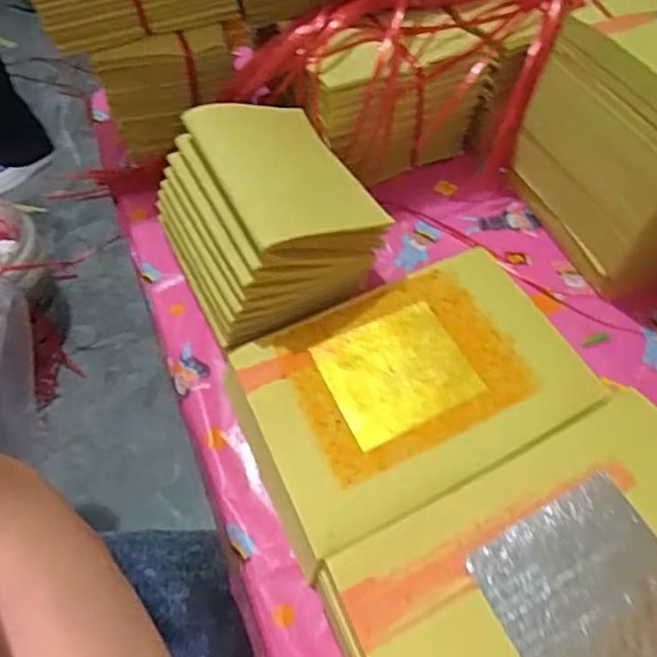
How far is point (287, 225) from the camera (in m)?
0.463
